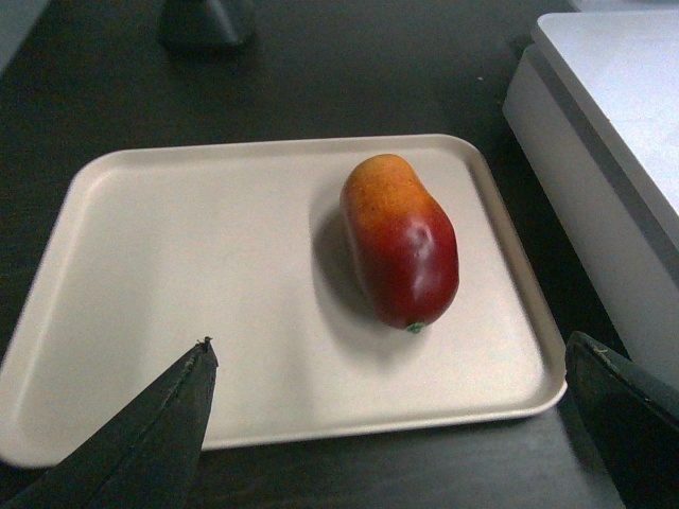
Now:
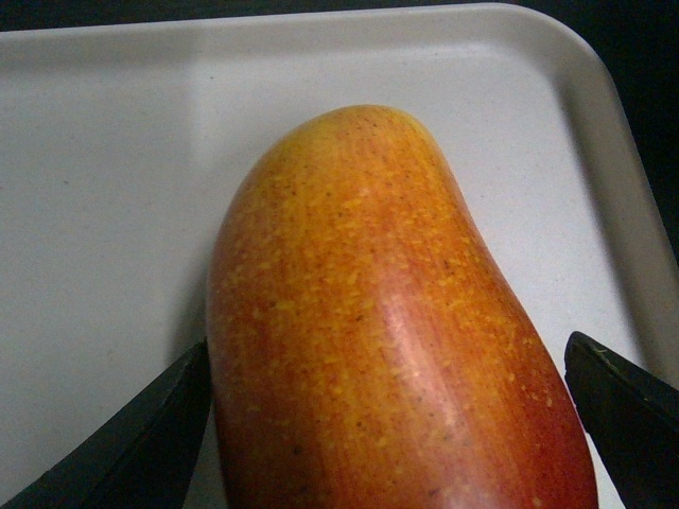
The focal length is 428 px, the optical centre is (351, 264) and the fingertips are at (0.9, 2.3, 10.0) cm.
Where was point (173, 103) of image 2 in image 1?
[308, 168]
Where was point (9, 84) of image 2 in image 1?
[249, 159]
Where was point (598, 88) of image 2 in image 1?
[481, 164]
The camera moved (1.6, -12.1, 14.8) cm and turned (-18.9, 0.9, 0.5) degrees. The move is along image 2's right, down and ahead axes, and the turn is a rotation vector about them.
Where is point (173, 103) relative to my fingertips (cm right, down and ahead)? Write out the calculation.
Same point in image 1: (308, 168)
Lens distortion: small
Corrected for the turn = (308, 168) rotated by (18.9, -0.9, -0.5) degrees = (293, 1)
Parallax in x = 293 - 173 = 120 px
Pixels from centre = 293 - 351 = -58 px
Depth = (focal length · move right - pixels from centre · move ahead) / parallax = (428 · 1.6 - (-58) · 14.8) / 120 = (684.8 - (-858.4)) / 120 = 1543.2 / 120 = 12.9 cm
Right of the camera = (x - centre x) · depth / focal length = (173 - 351) · 12.9 / 428 = -5.4 cm
Down from the camera = (y - centre y) · depth / focal length = (103 - 264) · 12.9 / 428 = -4.9 cm
Offset = (right, down, depth) - fingertips = (-5.4, -4.9, 12.9) - (0.9, 2.3, 10.0) = (-6.3, -7.2, 2.9) cm
If I closed now, would that point be between the fingertips? no
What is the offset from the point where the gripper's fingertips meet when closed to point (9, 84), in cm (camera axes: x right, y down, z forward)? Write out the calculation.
Same point in image 1: (249, 159)
Lens distortion: small
Corrected for the turn = (249, 159) rotated by (18.9, -0.9, -0.5) degrees = (224, -10)
Parallax in x = 224 - 9 = 215 px
Pixels from centre = 224 - 351 = -127 px
Depth = (focal length · move right - pixels from centre · move ahead) / parallax = (428 · 1.6 - (-127) · 14.8) / 215 = (684.8 - (-1879.6)) / 215 = 2564.4 / 215 = 11.9 cm
Right of the camera = (x - centre x) · depth / focal length = (9 - 351) · 11.9 / 428 = -9.5 cm
Down from the camera = (y - centre y) · depth / focal length = (84 - 264) · 11.9 / 428 = -5.0 cm
Offset = (right, down, depth) - fingertips = (-9.5, -5.0, 11.9) - (0.9, 2.3, 10.0) = (-10.4, -7.3, 1.9) cm
If I closed now, would that point be between the fingertips? no
